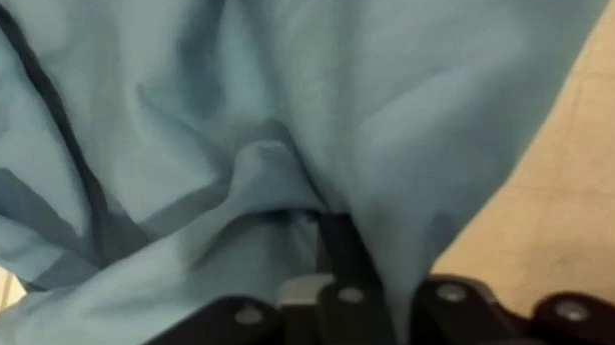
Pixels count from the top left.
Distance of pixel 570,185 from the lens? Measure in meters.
I'd estimate 1.451 meters.
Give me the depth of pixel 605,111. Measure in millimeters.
That's 1376 millimeters.
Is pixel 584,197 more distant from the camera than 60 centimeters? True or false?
True.
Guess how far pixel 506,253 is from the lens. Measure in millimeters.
Around 1528 millimeters.
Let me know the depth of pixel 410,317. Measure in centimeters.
It's roughly 13.1 centimeters from the lens.
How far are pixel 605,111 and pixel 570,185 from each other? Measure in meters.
Best guess: 0.157 meters.
